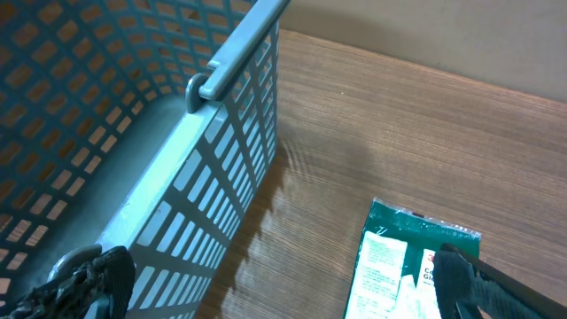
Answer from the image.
### If the gripper was sweeping leftward in the camera view to line up with the green packet @ [404, 236] and stopped now, which describes its error, overshot or stopped short?
overshot

### Which half, bottom or top, does the green packet @ [404, 236] occupy after the frame is given a three-quarter turn clockwise?
top

